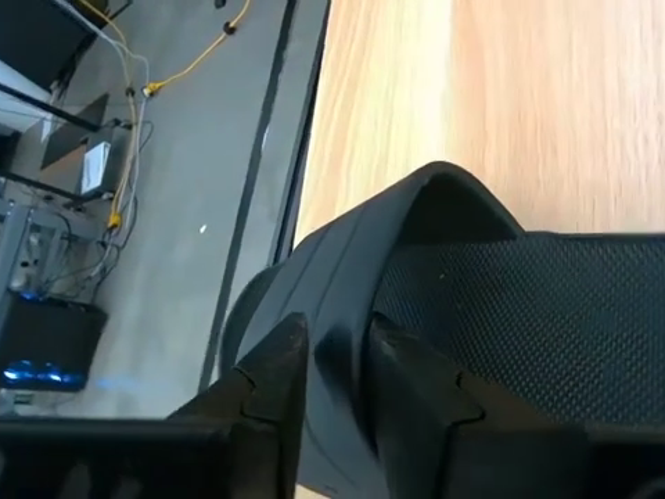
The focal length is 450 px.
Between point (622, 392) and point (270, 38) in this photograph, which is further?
point (270, 38)

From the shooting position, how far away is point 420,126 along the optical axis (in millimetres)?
219

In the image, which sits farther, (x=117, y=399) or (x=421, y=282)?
(x=117, y=399)

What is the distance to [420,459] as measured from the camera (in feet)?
0.230

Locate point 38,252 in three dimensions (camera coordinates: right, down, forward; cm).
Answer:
(-198.9, 2.3, 286.5)

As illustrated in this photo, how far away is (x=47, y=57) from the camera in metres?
4.172

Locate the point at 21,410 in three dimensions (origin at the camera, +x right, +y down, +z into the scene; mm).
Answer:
(-1998, 1038, 2696)

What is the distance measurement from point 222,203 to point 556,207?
2.087 metres

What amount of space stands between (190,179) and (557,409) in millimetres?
2487

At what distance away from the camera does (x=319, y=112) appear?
0.890 ft

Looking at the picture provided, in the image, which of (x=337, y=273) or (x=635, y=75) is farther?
(x=635, y=75)

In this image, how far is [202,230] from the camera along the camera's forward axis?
2.197 m

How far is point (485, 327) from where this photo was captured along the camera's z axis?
12.7 cm

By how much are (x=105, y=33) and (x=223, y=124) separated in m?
2.801

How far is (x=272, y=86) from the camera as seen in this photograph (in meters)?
2.157

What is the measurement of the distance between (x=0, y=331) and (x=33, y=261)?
66.3cm

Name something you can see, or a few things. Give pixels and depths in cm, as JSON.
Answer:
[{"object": "slide", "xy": [341, 297], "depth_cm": 10.5}]

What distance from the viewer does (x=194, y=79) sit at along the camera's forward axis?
2719 millimetres
